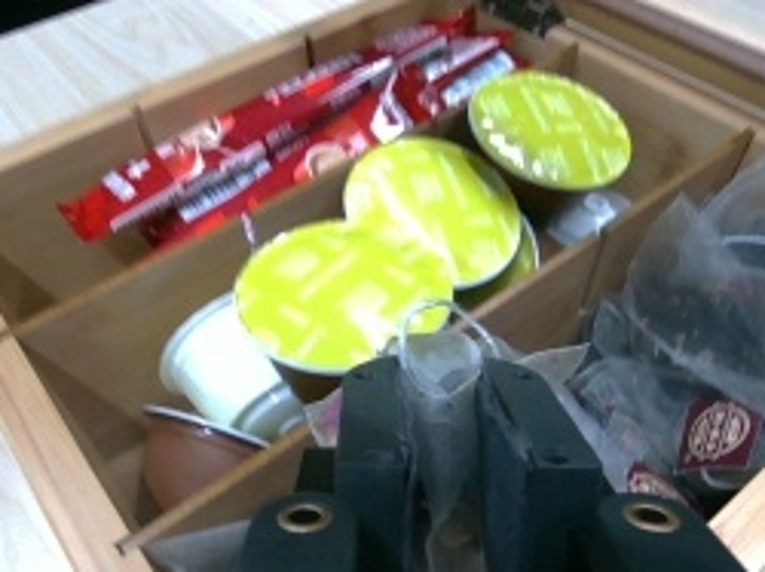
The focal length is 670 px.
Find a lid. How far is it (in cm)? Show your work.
Location: (549, 130)
Edge pixels: (475, 93), (626, 168)
Apparent span = √((626 - 475)² + (168 - 93)²) = 169 px
True span ≈ 5.2 cm
Depth = focal length × true span / apparent span = 670 × 5.2 / 169 = 20.6 cm
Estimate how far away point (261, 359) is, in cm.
18.0
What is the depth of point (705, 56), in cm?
20.7
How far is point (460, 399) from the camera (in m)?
0.09
